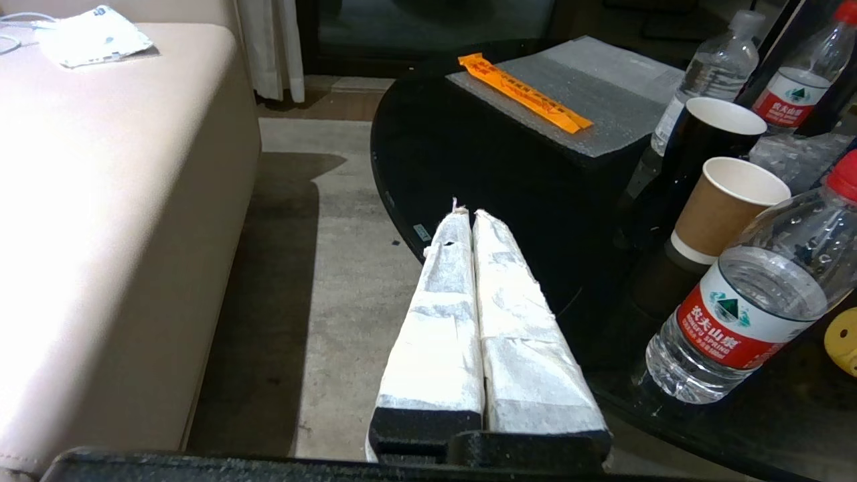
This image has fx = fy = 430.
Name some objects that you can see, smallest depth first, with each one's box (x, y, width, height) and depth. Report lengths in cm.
- clear plastic water bottle: [645, 151, 212, 253], 24.3 cm
- yellow smiley object: [824, 308, 33, 69], 37.8 cm
- brown paper cup: [671, 157, 120, 107], 40.4 cm
- beige sofa: [0, 0, 260, 481], 47.0 cm
- black paper cup: [623, 97, 144, 151], 49.8 cm
- clear plastic water bottle: [651, 10, 114, 147], 53.3 cm
- crumpled clear plastic bag: [749, 133, 105, 62], 57.6 cm
- clear plastic water bottle: [753, 0, 104, 135], 58.2 cm
- orange packet: [459, 53, 134, 80], 65.4 cm
- white plastic packet: [35, 5, 118, 63], 65.9 cm
- bubble wrap sheet: [447, 37, 237, 121], 77.3 cm
- white curtain: [238, 0, 67, 103], 126.8 cm

